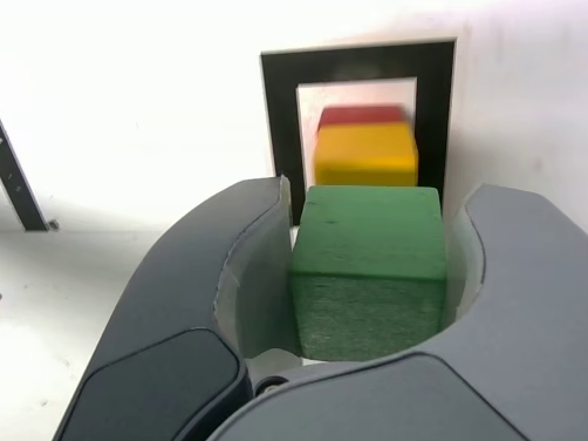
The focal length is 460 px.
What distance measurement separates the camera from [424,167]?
0.841 ft

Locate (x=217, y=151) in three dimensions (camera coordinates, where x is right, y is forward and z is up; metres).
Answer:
(-0.045, 0.270, 0.040)

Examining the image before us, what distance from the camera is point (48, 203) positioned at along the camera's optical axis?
30.9 cm

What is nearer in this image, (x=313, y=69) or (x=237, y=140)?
(x=313, y=69)

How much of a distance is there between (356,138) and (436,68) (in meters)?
0.068

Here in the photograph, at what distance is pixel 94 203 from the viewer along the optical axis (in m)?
0.303

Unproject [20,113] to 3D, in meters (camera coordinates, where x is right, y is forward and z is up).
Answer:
(-0.167, 0.276, 0.066)

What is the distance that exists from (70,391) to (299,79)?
36.0 centimetres

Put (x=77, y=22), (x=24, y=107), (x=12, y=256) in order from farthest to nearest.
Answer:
(x=12, y=256) > (x=24, y=107) > (x=77, y=22)

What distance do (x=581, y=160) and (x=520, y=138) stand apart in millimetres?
35

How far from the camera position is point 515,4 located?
0.210m

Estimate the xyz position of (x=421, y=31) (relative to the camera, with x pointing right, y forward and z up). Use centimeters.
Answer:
(6.1, 22.2, 9.1)

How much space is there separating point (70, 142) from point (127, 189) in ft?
0.143

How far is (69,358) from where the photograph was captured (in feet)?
1.291

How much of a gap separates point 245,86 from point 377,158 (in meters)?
0.101

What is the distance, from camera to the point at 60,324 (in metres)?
0.372

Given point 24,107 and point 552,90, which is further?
point 24,107

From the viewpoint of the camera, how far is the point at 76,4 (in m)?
0.238

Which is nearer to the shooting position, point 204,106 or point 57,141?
point 204,106

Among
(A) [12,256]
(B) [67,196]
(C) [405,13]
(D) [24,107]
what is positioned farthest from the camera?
(A) [12,256]

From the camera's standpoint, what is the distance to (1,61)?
0.261 m

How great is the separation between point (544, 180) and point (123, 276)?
28.2 centimetres

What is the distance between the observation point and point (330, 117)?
0.811 ft
